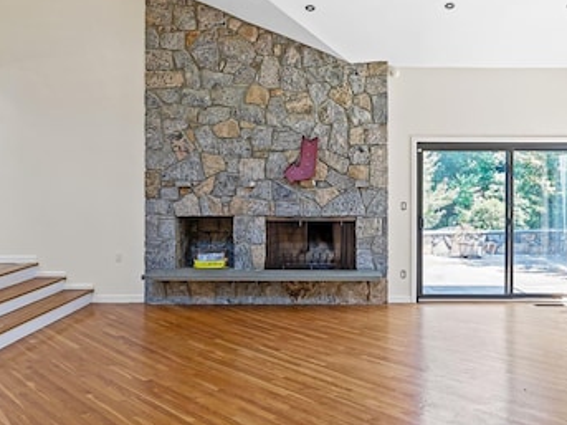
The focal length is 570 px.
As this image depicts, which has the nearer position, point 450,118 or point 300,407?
point 300,407

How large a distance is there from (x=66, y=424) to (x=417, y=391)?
7.30ft

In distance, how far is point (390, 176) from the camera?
6.69m

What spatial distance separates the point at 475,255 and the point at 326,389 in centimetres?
356

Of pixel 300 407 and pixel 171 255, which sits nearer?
pixel 300 407

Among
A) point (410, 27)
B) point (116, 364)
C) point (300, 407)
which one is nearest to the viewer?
point (300, 407)

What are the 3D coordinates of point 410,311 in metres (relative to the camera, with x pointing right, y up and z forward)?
(1.41, -1.09, 6.31)

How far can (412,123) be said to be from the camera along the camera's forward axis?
6.66 m

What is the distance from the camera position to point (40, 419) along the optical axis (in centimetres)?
357

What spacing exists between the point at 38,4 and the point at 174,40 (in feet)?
5.21

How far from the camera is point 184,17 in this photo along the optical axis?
21.9 ft

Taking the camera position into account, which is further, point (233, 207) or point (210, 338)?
point (233, 207)

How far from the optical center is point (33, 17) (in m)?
6.68

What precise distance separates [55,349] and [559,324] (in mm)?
4719

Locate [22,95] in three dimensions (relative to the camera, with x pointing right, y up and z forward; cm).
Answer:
(-301, 136, 675)

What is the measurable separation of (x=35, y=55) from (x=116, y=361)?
3938mm

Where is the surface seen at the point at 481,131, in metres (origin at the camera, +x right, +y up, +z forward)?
(2.34, 0.95, 6.60)

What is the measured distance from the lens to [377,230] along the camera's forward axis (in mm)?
6678

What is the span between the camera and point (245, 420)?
11.4ft

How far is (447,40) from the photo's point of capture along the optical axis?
6.11 meters

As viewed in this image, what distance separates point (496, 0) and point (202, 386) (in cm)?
440

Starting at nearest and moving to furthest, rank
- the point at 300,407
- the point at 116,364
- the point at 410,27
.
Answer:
the point at 300,407, the point at 116,364, the point at 410,27

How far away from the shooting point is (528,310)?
20.7 feet
